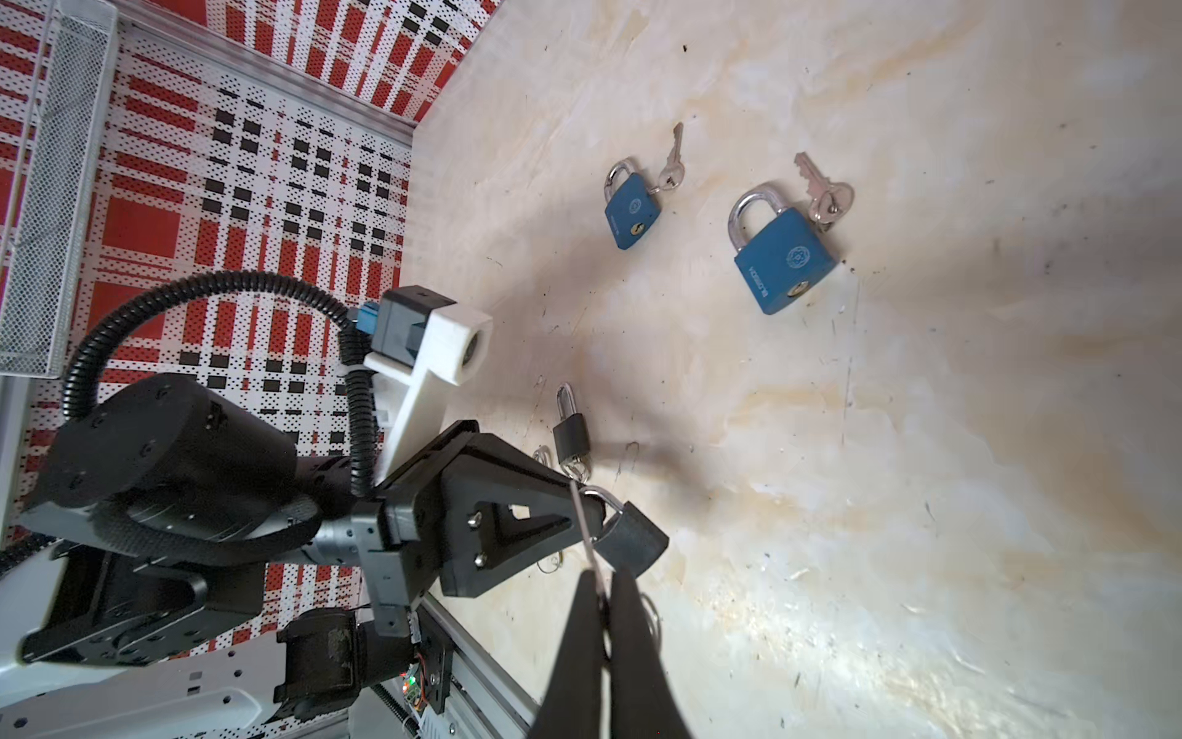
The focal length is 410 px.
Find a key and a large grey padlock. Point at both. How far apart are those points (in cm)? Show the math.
Key: pixel (831, 196), depth ≈ 19.7 cm
Large grey padlock: pixel (630, 542), depth ≈ 20.2 cm
Offset across the image ≈ 18.4 cm
Depth offset = 20.2 - 19.7 = 0.5 cm
Total distance = sqrt(offset across the image^2 + depth offset^2) = sqrt(18.4^2 + 0.5^2) = 18.4 cm
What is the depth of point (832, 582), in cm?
18.3
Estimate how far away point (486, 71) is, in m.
0.552
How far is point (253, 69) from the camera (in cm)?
68.3
